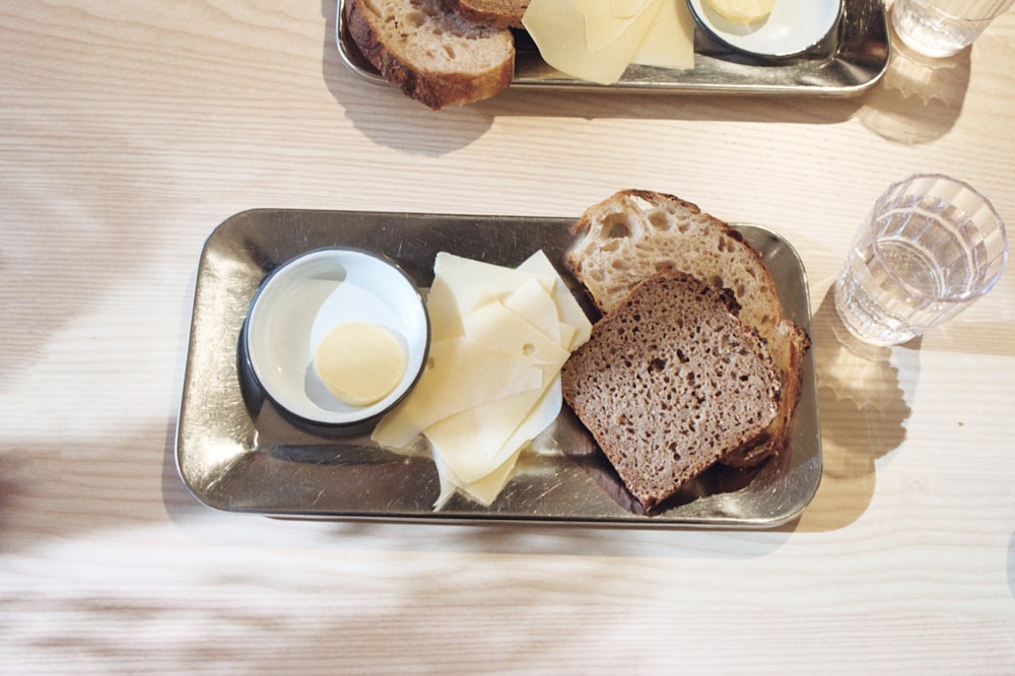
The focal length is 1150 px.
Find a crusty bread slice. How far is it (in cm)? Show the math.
Location: (700, 255)
Endpoints: (601, 202), (800, 379)
Apparent size = √((800 − 601)² + (379 − 202)²) = 266 px
True size ≈ 11.9 cm
Depth = focal length × true size / apparent size = 1150 × 11.9 / 266 = 51.4 cm
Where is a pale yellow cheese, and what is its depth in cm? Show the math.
Location: (488, 372)
Endpoints: (437, 508), (537, 252)
Apparent size = √((537 − 437)² + (508 − 252)²) = 275 px
True size ≈ 11.8 cm
Depth = focal length × true size / apparent size = 1150 × 11.8 / 275 = 49.3 cm
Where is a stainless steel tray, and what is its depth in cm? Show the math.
Location: (400, 484)
Endpoints: (187, 357), (816, 454)
Apparent size = √((816 − 187)² + (454 − 357)²) = 636 px
True size ≈ 27.2 cm
Depth = focal length × true size / apparent size = 1150 × 27.2 / 636 = 49.2 cm
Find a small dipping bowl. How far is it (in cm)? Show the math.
Location: (316, 316)
Endpoints: (261, 389), (401, 269)
Apparent size = √((401 − 261)² + (389 − 269)²) = 184 px
True size ≈ 8.0 cm
Depth = focal length × true size / apparent size = 1150 × 8.0 / 184 = 50.0 cm
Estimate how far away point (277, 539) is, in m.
0.498
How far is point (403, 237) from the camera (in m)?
0.523
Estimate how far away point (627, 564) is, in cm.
49.7
